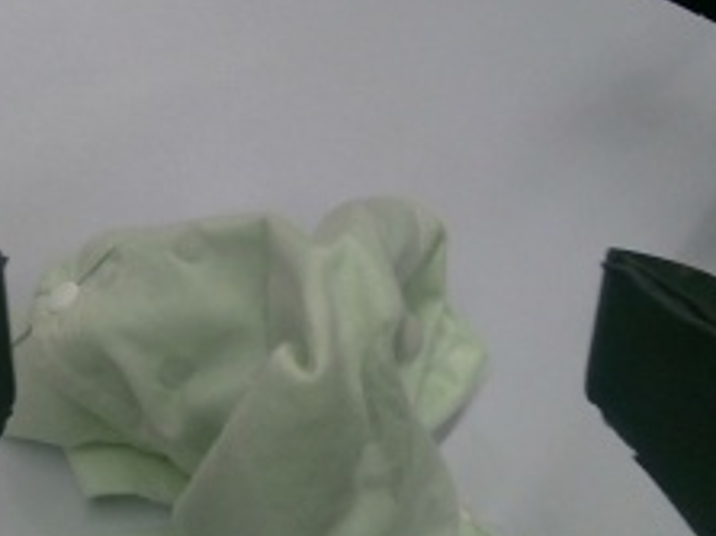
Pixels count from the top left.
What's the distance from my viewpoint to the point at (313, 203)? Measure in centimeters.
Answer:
26.5 cm
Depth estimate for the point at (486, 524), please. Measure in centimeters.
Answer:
20.8 cm
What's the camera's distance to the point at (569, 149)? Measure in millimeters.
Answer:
322 mm
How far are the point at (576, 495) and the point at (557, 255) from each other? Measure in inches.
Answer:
3.7 in
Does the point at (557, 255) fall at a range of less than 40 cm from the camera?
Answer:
yes
